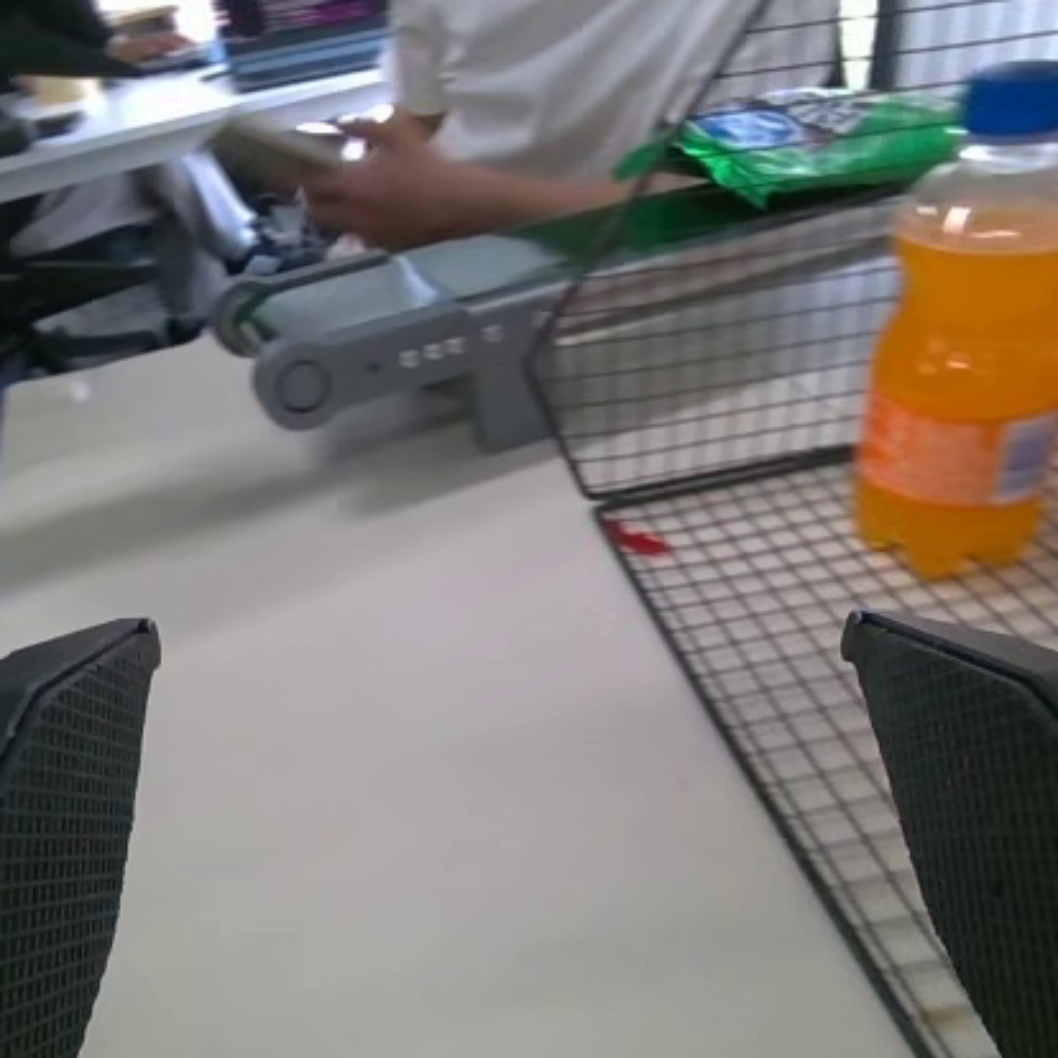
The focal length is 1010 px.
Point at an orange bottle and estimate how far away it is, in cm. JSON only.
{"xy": [1000, 233], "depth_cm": 28.7}
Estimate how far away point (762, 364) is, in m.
0.504
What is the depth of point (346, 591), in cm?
39.6
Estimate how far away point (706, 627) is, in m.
0.344
